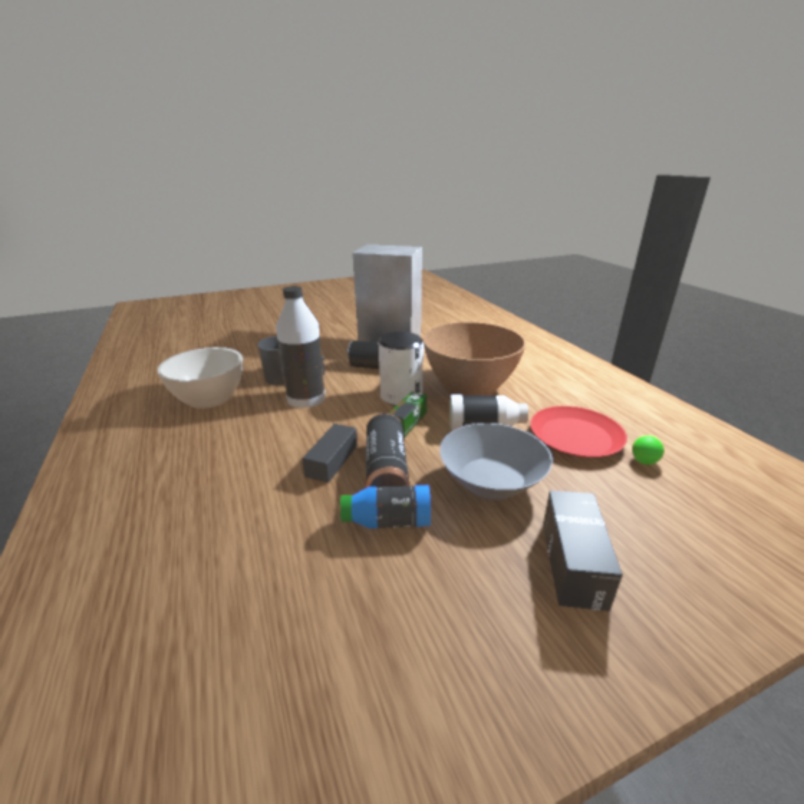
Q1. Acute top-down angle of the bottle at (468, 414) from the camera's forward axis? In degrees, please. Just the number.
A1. 88

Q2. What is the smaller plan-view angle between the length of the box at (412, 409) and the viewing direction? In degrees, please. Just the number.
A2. 27

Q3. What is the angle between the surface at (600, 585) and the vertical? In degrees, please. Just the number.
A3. 0

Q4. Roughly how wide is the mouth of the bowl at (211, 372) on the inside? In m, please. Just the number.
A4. 0.12

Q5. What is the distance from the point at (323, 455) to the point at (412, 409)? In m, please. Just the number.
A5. 0.16

